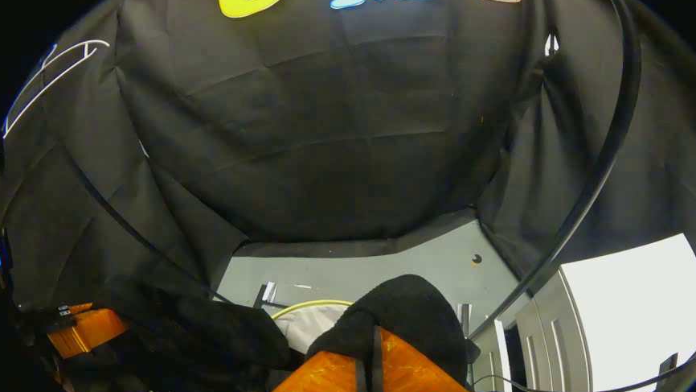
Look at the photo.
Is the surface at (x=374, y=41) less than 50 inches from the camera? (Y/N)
Y

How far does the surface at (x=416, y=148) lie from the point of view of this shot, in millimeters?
828 millimeters

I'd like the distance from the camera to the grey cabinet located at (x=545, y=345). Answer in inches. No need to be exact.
10 inches

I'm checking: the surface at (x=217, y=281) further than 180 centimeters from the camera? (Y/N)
N

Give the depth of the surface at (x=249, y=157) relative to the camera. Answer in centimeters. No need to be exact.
85 centimeters

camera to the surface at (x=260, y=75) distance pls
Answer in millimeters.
668 millimeters

